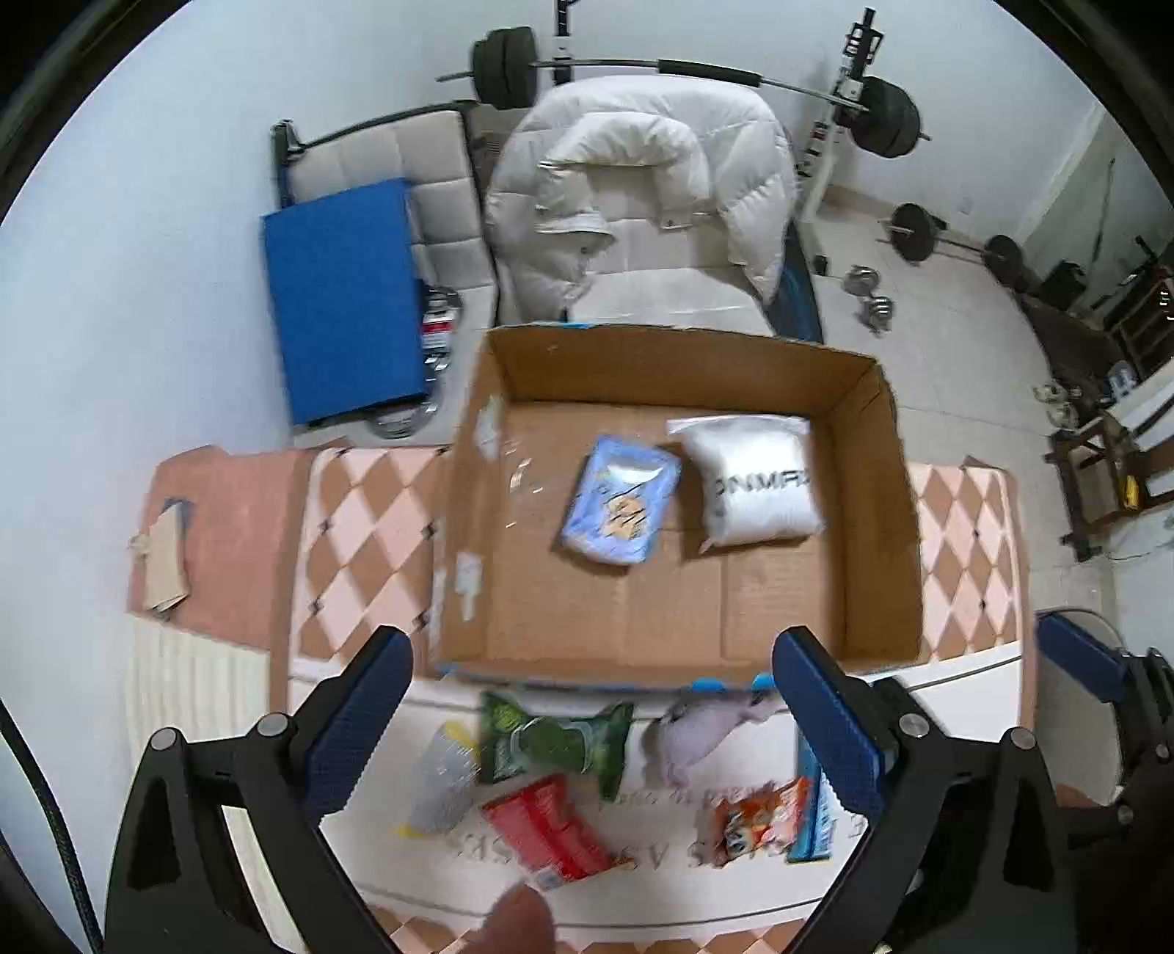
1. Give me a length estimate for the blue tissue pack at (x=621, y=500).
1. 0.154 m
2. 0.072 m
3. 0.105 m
3.
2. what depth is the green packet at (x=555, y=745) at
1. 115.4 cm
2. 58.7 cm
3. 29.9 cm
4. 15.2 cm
3.
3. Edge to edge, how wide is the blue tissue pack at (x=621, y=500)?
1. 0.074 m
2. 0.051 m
1.
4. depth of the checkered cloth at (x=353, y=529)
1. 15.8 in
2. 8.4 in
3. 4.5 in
1.
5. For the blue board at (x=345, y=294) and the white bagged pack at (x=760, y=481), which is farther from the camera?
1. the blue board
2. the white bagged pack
1.
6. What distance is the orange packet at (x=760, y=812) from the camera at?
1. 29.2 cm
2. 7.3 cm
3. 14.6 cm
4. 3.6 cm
1.
